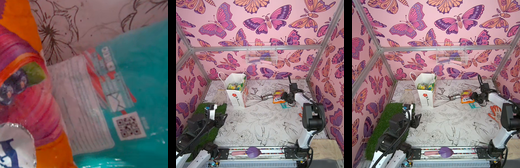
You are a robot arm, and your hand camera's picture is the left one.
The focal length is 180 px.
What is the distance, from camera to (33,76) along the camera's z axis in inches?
3.66

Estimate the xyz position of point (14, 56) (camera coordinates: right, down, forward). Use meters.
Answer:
(-0.036, -0.014, 0.092)

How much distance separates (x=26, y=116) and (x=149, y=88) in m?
0.062

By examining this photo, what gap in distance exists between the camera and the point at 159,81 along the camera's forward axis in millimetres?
103

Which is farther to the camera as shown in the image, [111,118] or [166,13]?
[166,13]

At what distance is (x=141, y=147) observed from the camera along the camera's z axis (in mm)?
107

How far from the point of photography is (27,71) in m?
0.093

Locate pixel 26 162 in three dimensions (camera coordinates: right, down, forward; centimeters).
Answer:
(-3.2, 4.1, 9.8)

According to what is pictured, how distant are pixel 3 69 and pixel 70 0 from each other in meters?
0.075

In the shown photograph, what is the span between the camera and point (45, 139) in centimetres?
9.5

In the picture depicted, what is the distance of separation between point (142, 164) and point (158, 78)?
43 millimetres

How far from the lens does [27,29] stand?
0.096 metres

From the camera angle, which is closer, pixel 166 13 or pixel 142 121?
pixel 142 121

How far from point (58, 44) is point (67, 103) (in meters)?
0.050

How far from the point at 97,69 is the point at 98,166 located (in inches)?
2.18

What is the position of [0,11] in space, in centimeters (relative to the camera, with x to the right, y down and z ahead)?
(-4.5, -3.7, 9.2)

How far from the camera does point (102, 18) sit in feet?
0.450

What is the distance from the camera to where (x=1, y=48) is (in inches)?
3.60

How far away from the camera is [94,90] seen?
0.110 metres

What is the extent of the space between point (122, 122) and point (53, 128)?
37mm

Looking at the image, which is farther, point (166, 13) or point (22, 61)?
point (166, 13)
